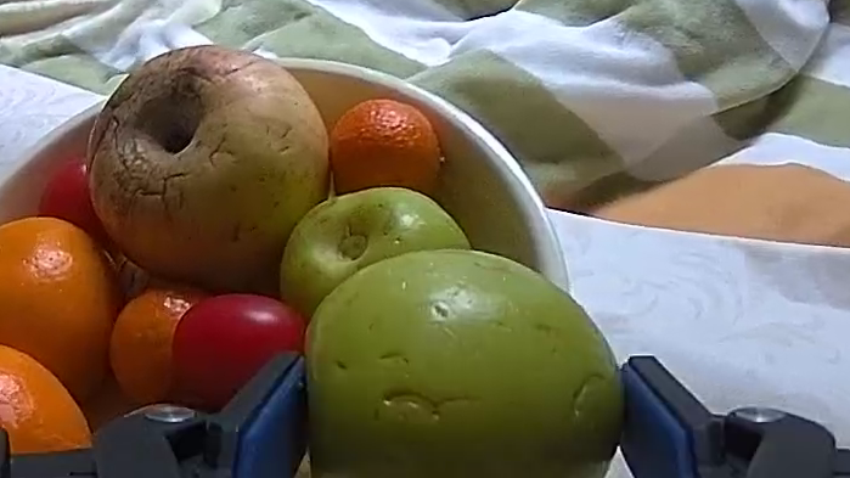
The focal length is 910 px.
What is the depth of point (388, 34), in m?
0.635
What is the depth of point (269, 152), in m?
0.239
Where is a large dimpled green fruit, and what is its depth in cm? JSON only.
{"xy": [461, 389], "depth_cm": 11.8}
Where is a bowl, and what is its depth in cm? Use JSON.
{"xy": [489, 192], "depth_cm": 25.9}
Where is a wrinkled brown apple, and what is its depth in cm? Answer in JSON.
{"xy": [204, 148], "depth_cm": 23.6}
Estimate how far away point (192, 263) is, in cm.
23.6
